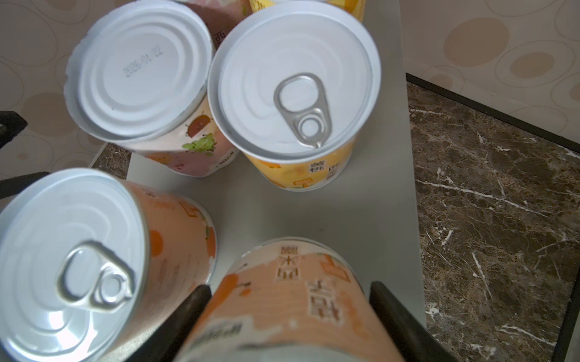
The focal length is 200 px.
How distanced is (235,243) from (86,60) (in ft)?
0.40

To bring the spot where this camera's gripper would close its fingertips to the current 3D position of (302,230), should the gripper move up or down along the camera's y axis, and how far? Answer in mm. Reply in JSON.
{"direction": "up", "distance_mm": 19}

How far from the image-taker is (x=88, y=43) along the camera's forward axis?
0.10m

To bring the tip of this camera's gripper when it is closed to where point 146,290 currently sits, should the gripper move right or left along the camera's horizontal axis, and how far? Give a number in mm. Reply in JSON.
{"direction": "left", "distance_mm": 55}

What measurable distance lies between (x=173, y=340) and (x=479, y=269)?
0.57 meters

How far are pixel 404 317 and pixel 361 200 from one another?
7.2 cm

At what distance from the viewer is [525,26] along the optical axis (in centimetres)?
36.5

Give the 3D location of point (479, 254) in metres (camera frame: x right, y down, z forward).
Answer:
(0.401, 0.149, 0.428)

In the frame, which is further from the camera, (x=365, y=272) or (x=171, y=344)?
(x=365, y=272)

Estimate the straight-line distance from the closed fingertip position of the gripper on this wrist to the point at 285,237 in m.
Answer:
0.04

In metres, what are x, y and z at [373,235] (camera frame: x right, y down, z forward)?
(0.053, 0.033, 0.128)

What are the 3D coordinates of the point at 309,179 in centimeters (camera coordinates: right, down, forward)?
(1.1, 0.0, 11.4)

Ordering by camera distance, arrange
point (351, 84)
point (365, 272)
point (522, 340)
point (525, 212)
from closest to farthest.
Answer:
point (351, 84) → point (365, 272) → point (522, 340) → point (525, 212)

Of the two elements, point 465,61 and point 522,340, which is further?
point 465,61

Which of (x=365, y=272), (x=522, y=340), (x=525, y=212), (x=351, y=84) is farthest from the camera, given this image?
(x=525, y=212)

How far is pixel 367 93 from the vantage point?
8.5 centimetres

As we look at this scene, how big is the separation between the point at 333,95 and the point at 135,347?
0.18 metres

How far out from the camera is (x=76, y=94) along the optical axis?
0.10m

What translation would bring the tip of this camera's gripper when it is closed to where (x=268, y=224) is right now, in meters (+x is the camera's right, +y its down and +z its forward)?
(-0.014, -0.022, 0.043)

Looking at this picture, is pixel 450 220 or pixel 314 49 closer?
pixel 314 49

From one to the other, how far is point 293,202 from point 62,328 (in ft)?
0.38

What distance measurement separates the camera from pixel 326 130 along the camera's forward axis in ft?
0.27

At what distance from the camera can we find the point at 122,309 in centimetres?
7.6

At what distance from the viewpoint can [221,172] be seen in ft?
0.49

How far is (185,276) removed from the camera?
102 millimetres

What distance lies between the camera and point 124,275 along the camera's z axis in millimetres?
78

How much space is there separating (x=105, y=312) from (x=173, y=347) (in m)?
0.03
